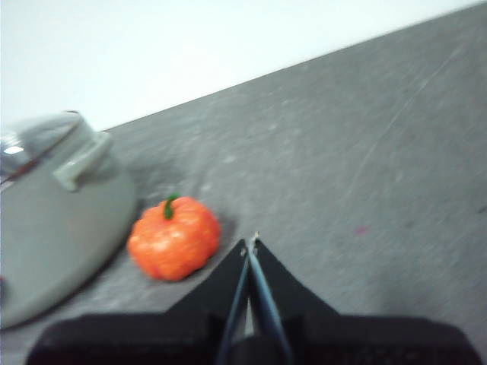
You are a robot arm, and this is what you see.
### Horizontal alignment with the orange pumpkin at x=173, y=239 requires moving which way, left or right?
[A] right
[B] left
[B] left

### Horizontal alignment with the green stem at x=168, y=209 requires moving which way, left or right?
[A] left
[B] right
[A] left

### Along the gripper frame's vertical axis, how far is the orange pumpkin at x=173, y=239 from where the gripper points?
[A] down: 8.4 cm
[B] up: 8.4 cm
[A] down: 8.4 cm

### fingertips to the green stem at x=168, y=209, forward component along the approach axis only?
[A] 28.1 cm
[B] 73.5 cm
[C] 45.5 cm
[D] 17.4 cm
[D] 17.4 cm

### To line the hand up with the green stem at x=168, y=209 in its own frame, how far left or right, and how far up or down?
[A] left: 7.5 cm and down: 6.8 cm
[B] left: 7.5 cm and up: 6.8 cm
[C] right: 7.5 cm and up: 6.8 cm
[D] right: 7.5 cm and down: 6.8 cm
[A] left: 7.5 cm and down: 6.8 cm

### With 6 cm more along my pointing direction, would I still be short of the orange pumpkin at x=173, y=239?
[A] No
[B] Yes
[B] Yes

